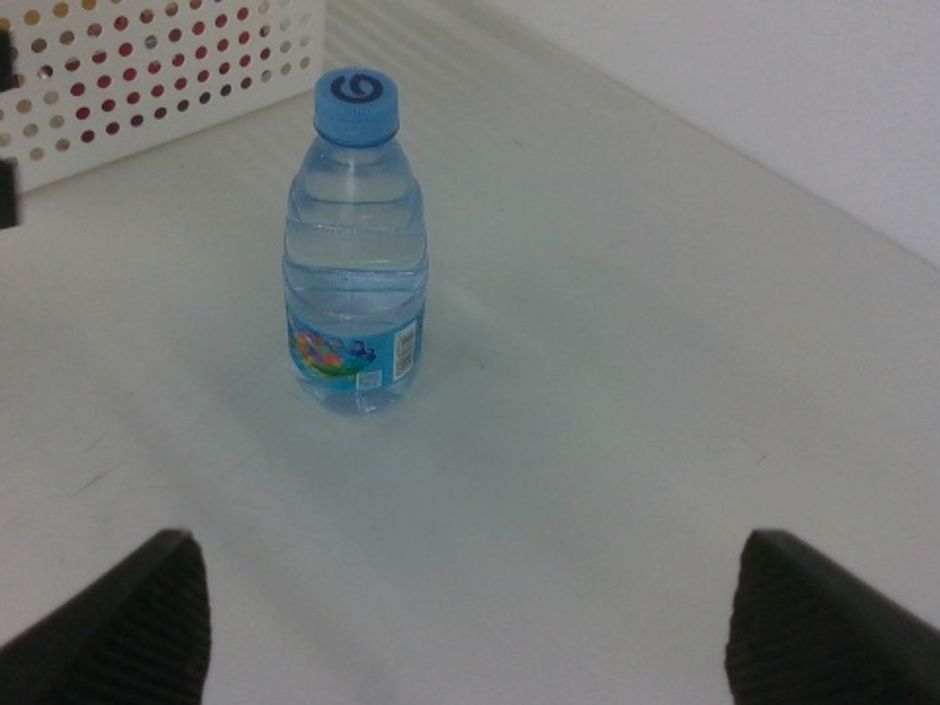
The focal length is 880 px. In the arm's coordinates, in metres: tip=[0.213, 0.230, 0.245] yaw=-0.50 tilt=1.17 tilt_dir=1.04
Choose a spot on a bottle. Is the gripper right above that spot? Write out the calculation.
Bottle: at (357, 253)
Where the gripper would land: below the picture
Offset right in the picture ~ -0.029 m
Offset up in the picture ~ 0.219 m
Picture right, in the arm's axes = (cos(yaw), sin(yaw)) = (cos(-0.50), sin(-0.50)) = (0.878, -0.479)
Picture up, in the arm's axes = (-sin(yaw), cos(yaw)) = (0.479, 0.878)
Move = offset right * picture right + offset up * picture up = -0.029 * (0.878, -0.479) + 0.219 * (0.479, 0.878) = (0.079, 0.206) m
New position = tip + move = (0.213, 0.230) + (0.079, 0.206) = (0.292, 0.436) m
Length of the move = sqrt(0.079**2 + 0.206**2) = 0.221 m
Lined up (within 0.02 m)? 0.221 >= 0.02, so no
